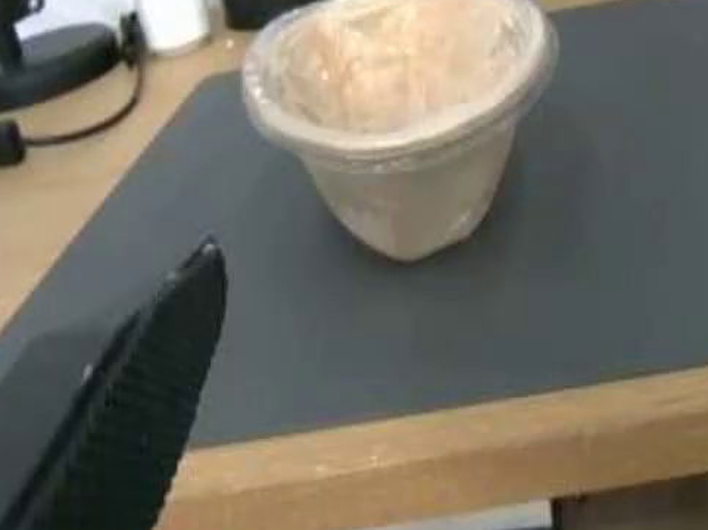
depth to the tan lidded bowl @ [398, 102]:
39.8 centimeters
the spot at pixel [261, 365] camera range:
32.0 centimeters
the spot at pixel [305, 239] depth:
39.4 centimeters
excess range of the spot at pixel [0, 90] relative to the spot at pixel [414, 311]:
41.8 centimeters
